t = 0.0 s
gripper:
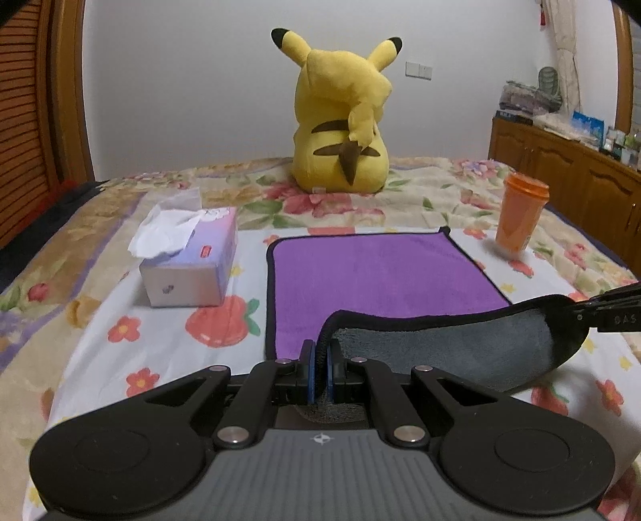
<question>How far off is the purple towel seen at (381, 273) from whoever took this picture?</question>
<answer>15 inches</answer>
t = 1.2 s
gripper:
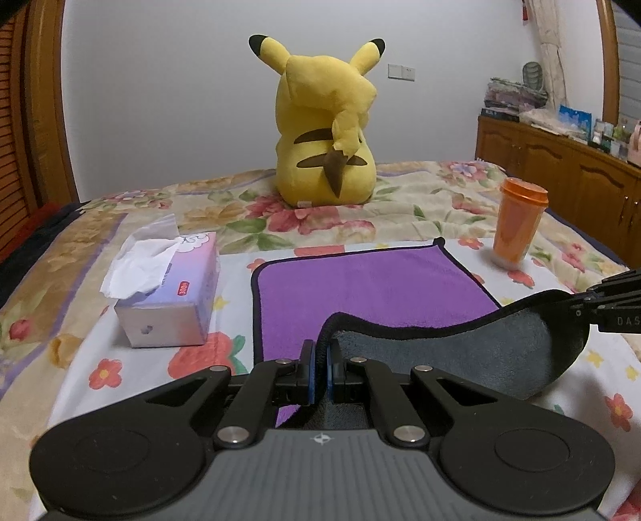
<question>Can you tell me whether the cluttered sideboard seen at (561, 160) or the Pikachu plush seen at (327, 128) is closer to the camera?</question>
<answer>the Pikachu plush</answer>
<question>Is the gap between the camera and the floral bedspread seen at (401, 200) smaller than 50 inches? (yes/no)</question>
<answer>yes</answer>
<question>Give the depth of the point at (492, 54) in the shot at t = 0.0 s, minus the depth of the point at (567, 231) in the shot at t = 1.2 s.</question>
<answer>26 inches</answer>
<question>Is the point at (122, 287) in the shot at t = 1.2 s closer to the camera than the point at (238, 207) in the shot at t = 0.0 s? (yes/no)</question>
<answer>yes</answer>
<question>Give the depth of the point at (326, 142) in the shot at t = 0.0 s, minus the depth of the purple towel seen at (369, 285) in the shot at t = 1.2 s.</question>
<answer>10 inches</answer>
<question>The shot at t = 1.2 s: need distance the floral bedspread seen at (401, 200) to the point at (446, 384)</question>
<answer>26 inches</answer>
